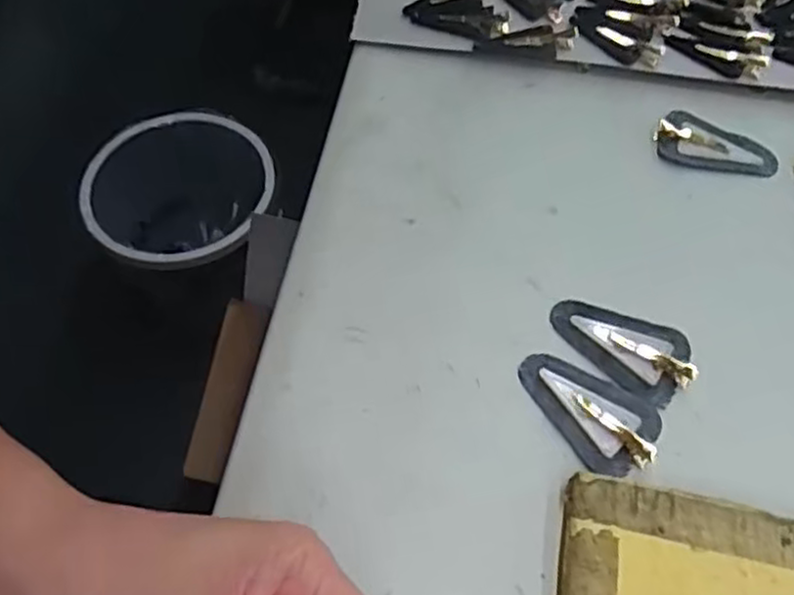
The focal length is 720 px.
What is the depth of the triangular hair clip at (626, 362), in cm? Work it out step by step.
Opposite edges: (552, 306), (692, 380)
True span ≈ 7.6 cm
Span in the image = √((692 − 552)² + (380 − 306)²) = 158 px
Depth = focal length × true span ÷ span in the image = 720 × 7.6 ÷ 158 = 34.6 cm
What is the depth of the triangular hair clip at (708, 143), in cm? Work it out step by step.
Opposite edges: (655, 126), (772, 176)
True span ≈ 7.4 cm
Span in the image = √((772 − 655)² + (176 − 126)²) = 127 px
Depth = focal length × true span ÷ span in the image = 720 × 7.4 ÷ 127 = 42.0 cm
